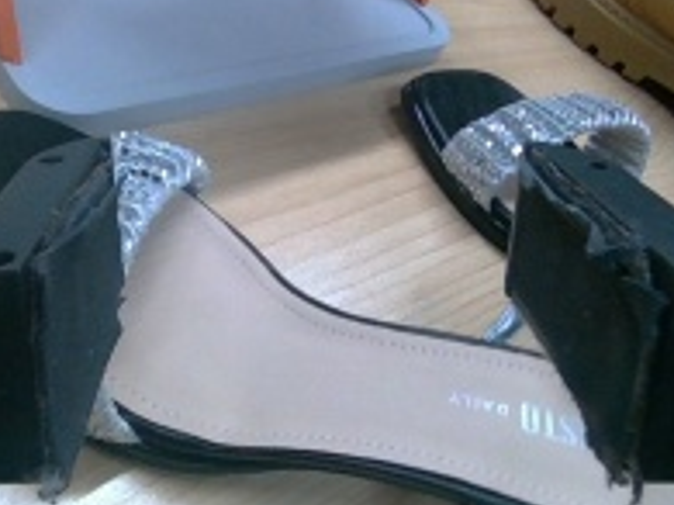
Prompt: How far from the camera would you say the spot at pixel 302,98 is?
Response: approximately 33.0 cm

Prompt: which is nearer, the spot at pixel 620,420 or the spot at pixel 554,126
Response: the spot at pixel 620,420

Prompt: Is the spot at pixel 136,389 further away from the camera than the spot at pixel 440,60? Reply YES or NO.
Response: NO

